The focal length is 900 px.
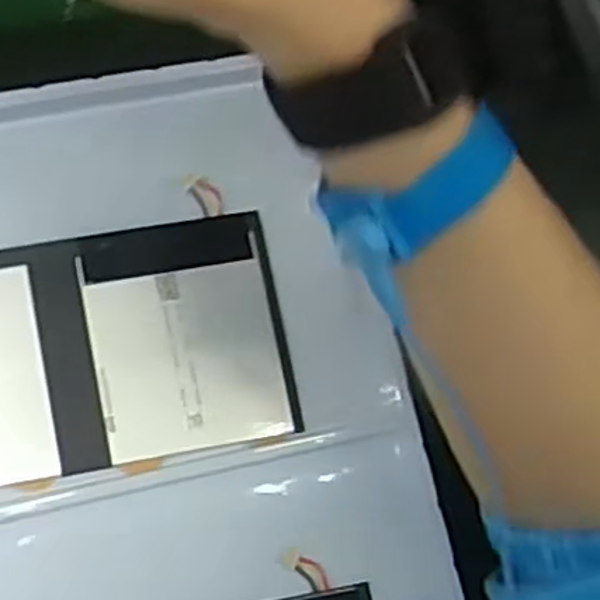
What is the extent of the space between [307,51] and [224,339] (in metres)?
0.136

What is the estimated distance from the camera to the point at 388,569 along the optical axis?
1.160ft

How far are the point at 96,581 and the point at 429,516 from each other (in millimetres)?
133

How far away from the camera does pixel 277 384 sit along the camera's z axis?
0.360 meters

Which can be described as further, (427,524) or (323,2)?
(427,524)

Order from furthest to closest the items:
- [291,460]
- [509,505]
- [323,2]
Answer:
[291,460]
[509,505]
[323,2]

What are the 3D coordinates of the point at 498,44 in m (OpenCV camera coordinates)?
(0.050, -0.064, 0.255)

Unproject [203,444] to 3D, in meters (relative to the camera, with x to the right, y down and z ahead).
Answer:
(-0.038, 0.056, 0.348)

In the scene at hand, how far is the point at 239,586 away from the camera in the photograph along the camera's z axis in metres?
0.341

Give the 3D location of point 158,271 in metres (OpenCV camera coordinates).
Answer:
(-0.057, -0.011, 0.360)

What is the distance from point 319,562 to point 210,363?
0.090m

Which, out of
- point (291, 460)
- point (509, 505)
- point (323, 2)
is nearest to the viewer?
point (323, 2)

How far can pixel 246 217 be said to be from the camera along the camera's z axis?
0.377 metres

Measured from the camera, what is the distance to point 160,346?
1.160ft

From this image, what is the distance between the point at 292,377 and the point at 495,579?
108 millimetres

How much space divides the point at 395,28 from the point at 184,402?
164 millimetres

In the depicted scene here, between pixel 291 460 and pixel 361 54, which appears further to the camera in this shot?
pixel 291 460

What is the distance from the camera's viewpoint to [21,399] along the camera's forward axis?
33.5cm

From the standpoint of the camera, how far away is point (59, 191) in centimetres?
36.9

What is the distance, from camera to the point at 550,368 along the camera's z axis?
0.976 feet

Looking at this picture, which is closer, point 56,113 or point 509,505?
point 509,505

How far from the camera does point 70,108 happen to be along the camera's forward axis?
36.7cm

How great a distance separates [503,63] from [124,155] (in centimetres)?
16.6
